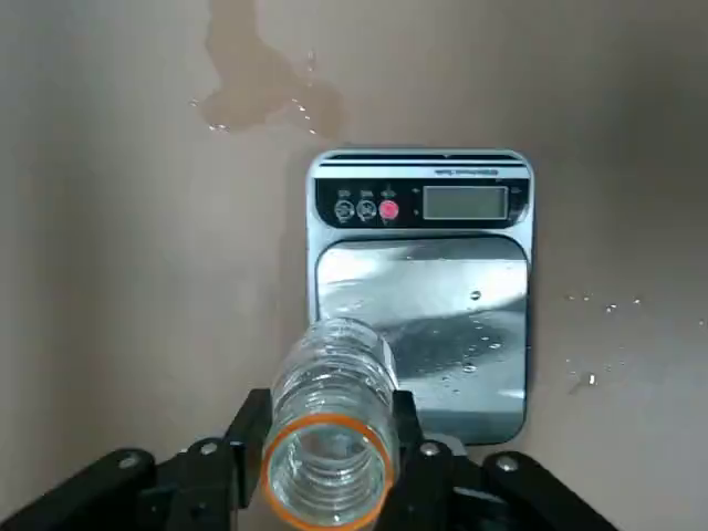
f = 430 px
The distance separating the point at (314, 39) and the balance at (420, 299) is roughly 19 centimetres.
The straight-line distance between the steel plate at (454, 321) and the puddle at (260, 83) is 20 centimetres.
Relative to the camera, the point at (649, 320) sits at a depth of 31 centimetres.
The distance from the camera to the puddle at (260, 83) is 29 centimetres.
